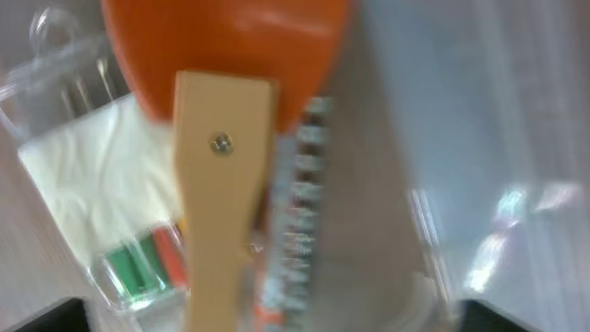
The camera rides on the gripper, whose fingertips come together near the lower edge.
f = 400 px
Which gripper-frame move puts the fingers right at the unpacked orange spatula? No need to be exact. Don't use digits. Seventeen millimetres left / sixty-one millimetres up / eighty-eight millimetres forward.
